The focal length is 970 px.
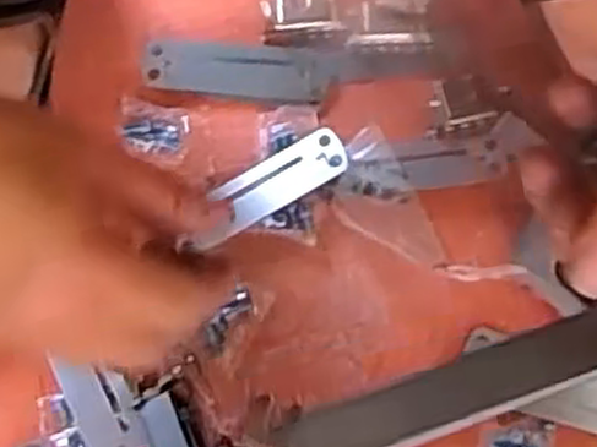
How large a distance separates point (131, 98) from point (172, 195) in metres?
0.17

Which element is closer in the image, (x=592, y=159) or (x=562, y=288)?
(x=592, y=159)

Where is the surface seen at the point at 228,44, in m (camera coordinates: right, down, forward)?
(-0.037, -0.095, 0.515)

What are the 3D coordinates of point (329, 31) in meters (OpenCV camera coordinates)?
(0.016, -0.101, 0.507)

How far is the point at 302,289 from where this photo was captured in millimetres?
474

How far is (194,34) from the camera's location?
518 millimetres

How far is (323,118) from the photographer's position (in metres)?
0.50

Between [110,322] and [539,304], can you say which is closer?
[110,322]

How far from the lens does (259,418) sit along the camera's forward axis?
45.9 cm

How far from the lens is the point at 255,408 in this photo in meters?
0.46

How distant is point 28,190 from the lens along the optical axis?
311 mm

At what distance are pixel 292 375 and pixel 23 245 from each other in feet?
0.60

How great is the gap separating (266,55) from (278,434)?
0.634 ft

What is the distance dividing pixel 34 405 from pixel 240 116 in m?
0.17

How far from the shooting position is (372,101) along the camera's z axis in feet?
1.63

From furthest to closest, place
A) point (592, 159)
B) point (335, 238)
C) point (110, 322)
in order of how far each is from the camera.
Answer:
point (335, 238) → point (110, 322) → point (592, 159)

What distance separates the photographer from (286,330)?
46.7 centimetres

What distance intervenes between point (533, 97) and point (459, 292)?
122mm

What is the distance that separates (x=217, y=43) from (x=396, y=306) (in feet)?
0.56

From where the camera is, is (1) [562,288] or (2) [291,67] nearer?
(1) [562,288]

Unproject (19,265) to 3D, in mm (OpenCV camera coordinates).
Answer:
(-88, 13, 315)

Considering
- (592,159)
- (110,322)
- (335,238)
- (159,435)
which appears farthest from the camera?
(335,238)

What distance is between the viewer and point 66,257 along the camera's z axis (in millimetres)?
315
